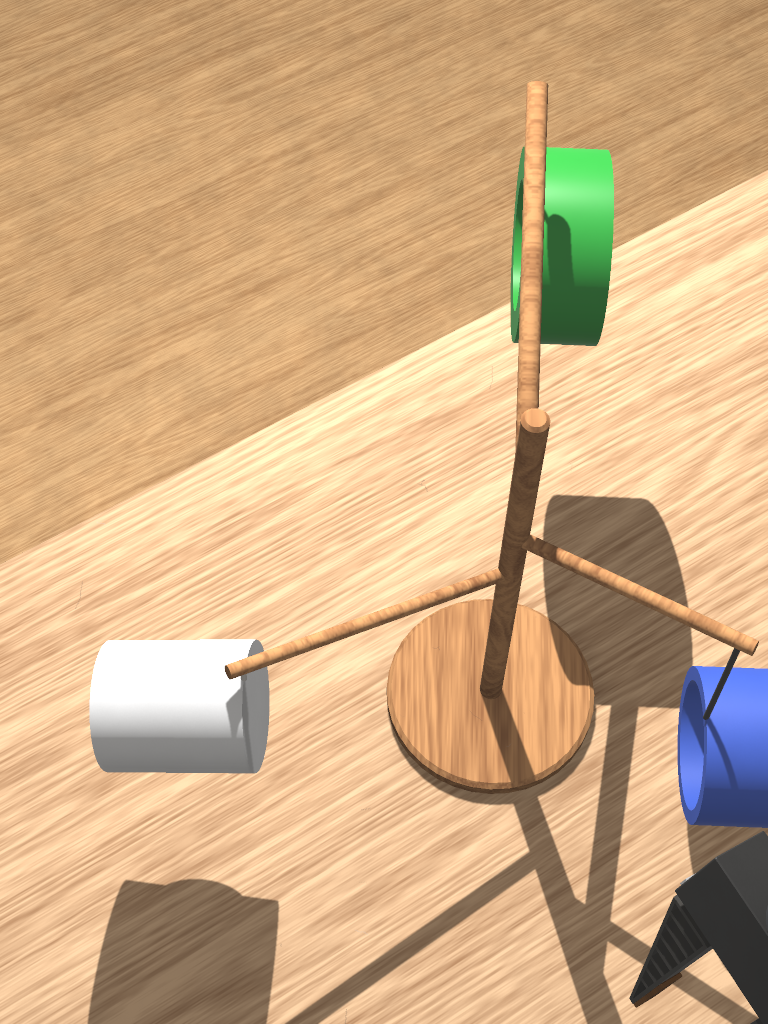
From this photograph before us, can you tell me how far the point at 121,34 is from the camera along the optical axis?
239.0 centimetres

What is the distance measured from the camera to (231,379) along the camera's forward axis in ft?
6.793

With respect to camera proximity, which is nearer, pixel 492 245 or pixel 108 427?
pixel 108 427

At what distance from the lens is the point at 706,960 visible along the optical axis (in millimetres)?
961

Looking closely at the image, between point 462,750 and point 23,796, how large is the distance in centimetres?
27.8

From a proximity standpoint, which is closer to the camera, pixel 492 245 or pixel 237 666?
pixel 237 666

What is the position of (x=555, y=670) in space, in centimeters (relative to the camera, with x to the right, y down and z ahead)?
(11.2, 10.3, 104.2)

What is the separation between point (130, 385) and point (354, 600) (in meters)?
1.052

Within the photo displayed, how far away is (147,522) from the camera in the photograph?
1112 mm

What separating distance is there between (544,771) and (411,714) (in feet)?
0.300

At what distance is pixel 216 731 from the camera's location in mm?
837

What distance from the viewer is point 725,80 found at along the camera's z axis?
2.356 meters

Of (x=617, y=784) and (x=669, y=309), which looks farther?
(x=669, y=309)

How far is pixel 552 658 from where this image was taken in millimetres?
1047

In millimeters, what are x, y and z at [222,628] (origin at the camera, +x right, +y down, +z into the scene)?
(-108, 78, 1070)

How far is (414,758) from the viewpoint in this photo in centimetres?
101.8

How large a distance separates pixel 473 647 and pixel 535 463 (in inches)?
11.19
